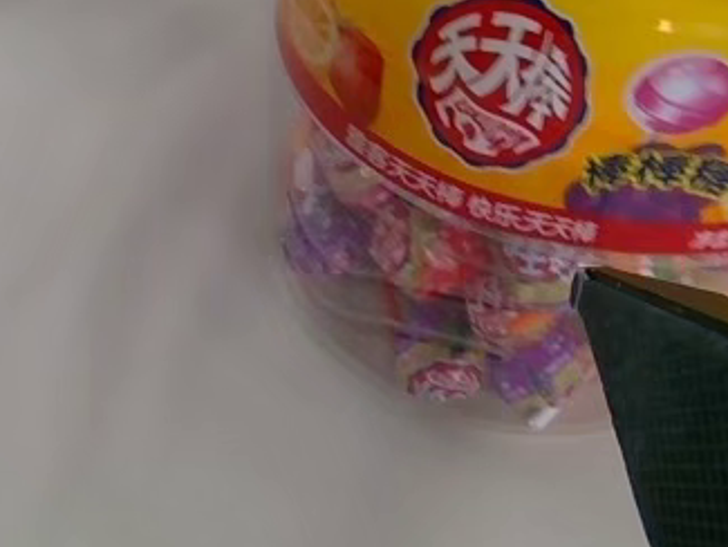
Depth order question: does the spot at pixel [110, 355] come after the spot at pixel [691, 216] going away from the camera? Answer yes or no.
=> yes
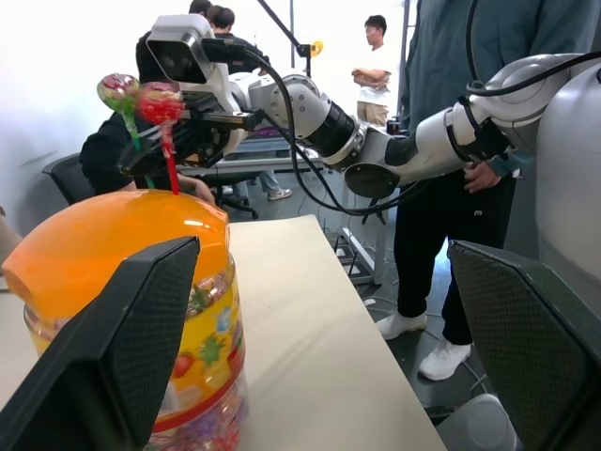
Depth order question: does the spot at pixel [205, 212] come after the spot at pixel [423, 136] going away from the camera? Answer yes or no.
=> no
